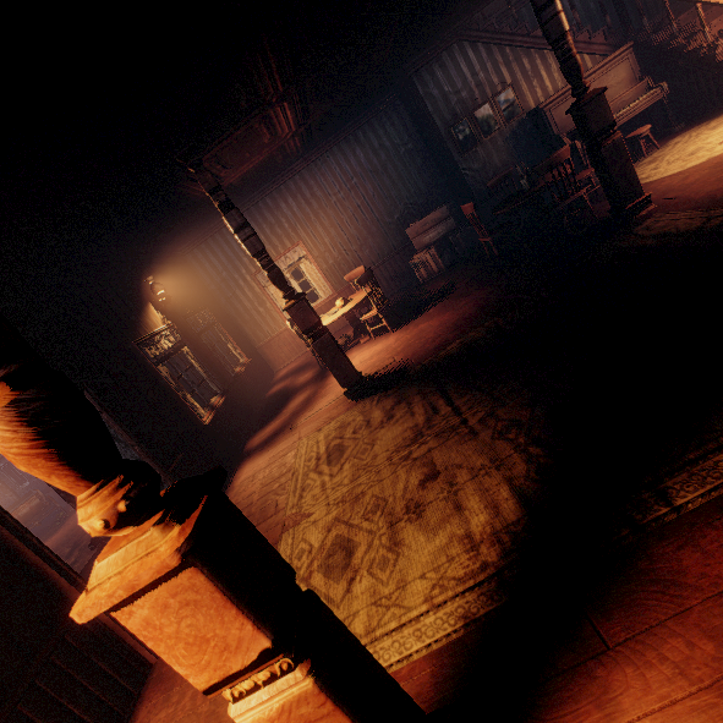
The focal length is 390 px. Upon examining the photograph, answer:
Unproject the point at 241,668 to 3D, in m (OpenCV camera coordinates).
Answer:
(-0.33, 0.85, 1.09)

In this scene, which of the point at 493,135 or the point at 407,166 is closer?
the point at 493,135

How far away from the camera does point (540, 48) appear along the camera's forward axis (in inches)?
309

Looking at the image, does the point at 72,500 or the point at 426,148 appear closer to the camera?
the point at 72,500

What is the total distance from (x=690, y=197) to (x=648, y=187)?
4.21 feet

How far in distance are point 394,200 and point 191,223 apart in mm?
4816

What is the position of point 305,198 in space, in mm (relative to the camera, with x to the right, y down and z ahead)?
(-1388, -4016, 9538)

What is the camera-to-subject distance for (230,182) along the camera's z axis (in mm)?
7352

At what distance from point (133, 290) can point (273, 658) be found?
698 centimetres

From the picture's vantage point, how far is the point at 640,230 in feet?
15.8

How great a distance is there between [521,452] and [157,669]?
3.46 meters

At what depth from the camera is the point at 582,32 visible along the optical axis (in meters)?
7.76

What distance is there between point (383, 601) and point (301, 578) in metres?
0.90

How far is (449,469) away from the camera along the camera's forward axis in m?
3.18

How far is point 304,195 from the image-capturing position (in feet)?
31.2

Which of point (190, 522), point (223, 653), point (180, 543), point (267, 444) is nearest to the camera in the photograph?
point (180, 543)

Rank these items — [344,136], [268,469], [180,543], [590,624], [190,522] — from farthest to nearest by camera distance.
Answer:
[344,136] → [268,469] → [590,624] → [190,522] → [180,543]

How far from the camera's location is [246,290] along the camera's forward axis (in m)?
10.1

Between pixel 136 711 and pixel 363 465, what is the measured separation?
259cm

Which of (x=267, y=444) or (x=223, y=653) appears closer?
(x=223, y=653)

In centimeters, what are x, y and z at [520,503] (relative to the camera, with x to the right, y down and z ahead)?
(100, 89, 252)

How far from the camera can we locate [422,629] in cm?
221

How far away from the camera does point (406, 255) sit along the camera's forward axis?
33.1 feet
